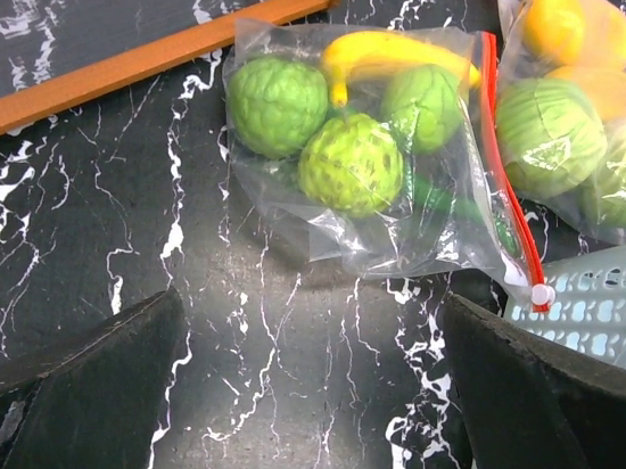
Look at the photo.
**Pulling the red zip strip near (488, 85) toward the side edge of the photo it's closest to: right or left?**
right

**For someone looking through this camera's viewfinder, is the red zip strip on their left or right?**
right

